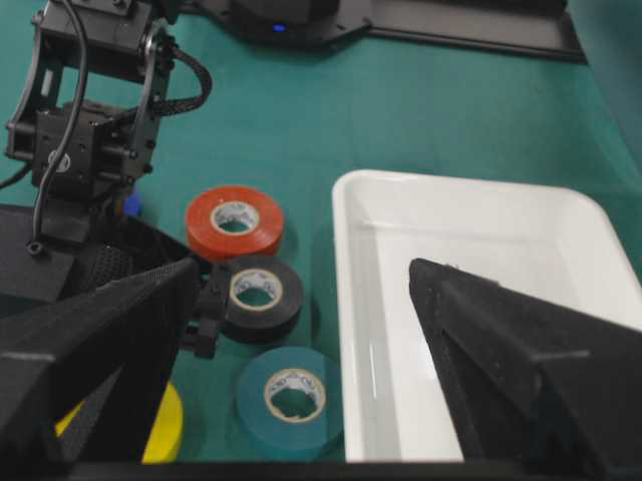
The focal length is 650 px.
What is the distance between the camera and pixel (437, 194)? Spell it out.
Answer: Twenty inches.
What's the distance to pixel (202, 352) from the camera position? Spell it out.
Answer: Thirteen inches.
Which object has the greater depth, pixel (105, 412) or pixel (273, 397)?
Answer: Pixel (273, 397).
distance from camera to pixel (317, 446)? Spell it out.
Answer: Fourteen inches.
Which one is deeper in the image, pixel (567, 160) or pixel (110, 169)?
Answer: Pixel (567, 160).
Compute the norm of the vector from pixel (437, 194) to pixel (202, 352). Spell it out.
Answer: Ten inches.
